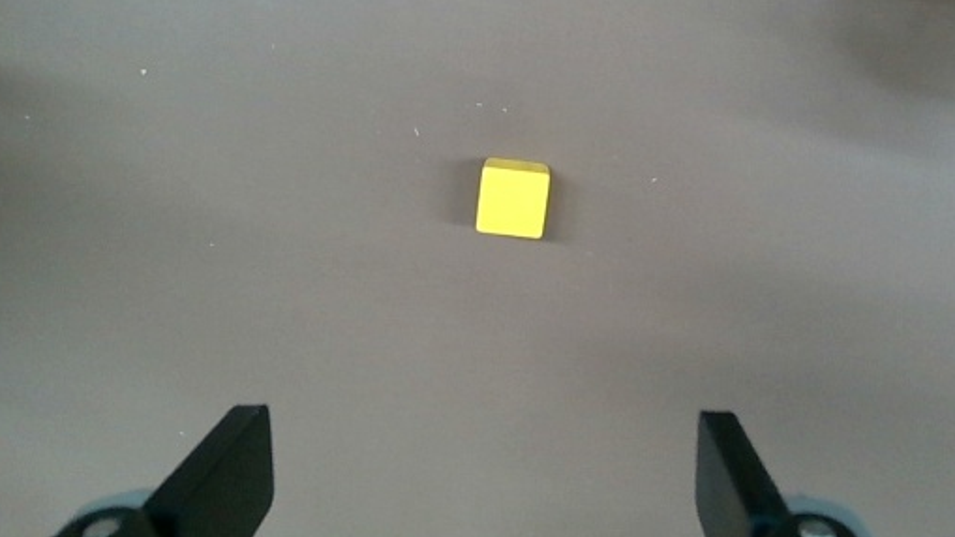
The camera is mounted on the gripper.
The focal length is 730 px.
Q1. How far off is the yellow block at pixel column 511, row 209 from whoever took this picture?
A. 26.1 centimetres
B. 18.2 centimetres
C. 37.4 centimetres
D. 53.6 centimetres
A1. D. 53.6 centimetres

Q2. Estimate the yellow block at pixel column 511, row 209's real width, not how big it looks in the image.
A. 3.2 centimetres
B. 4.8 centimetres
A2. B. 4.8 centimetres

